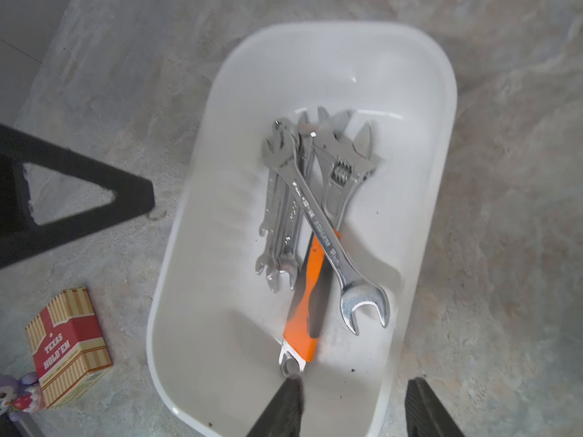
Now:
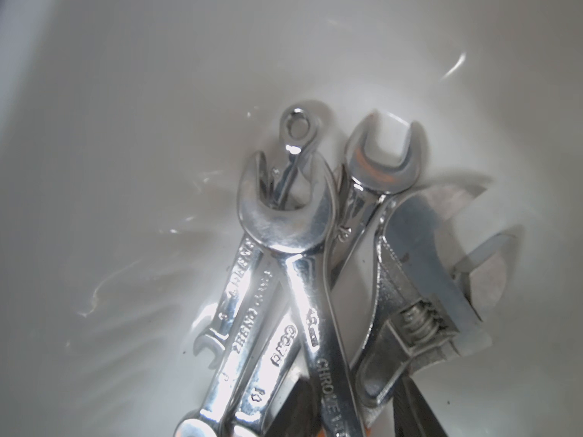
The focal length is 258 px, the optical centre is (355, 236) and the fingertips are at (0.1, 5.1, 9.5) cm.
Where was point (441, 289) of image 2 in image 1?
[342, 150]
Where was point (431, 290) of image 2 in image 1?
[338, 153]
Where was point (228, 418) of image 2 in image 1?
[278, 256]
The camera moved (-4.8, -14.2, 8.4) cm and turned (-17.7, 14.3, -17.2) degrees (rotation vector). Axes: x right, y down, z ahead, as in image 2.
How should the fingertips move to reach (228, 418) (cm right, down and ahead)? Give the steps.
Match in image 1: (278, 256)
Lens distortion: small
Corrected for the turn = (278, 256) rotated by (17.7, -14.3, 17.2) degrees = (206, 135)
Parallax in y = 135 - 418 = -283 px
Pixels from centre = 135 - 236 = -101 px
Depth = (focal length * move down - pixels from centre * move ahead) / parallax = (258 * (-14.2) - (-101) * 8.4) / (-283) = (-3663.6 - (-848.4)) / (-283) = -2815.2 / (-283) = 9.9 cm
Right of the camera: about -4.9 cm
Down from the camera: about 6.5 cm
From the fingertips = (right, down, depth) - fingertips = (-4.9, 6.5, 9.9) - (0.1, 5.1, 9.5) = (-5.0, 1.4, 0.4) cm
Between the fingers? maybe
